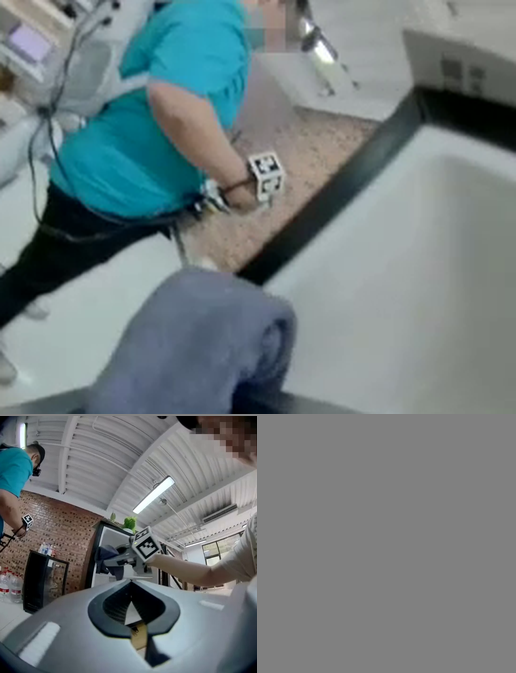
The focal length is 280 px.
<question>Is the point at (x=178, y=108) more in the foreground than the blue-grey cloth near (x=182, y=352)? Reply YES or NO.</question>
<answer>NO</answer>
<question>Is the point at (x=29, y=340) more in the foreground than the point at (x=120, y=320)? Reply YES or NO.</question>
<answer>YES</answer>
<question>Is the point at (x=259, y=231) more in the foreground than the point at (x=29, y=361)? Reply YES or NO.</question>
<answer>NO</answer>
<question>Is the point at (x=21, y=346) more in the foreground than the point at (x=37, y=248)? Reply YES or NO.</question>
<answer>NO</answer>
<question>Please give distance of the blue-grey cloth near (x=182, y=352) from the point at (x=29, y=340). (in inches) No need to be exact. Don't use digits.</question>
<answer>fifty-six inches</answer>
<question>Report the point-to-point distance between the point at (x=37, y=248) and the point at (x=29, y=361). (in inches) No need to be exact. Don't use digits.</question>
<answer>twenty-eight inches</answer>
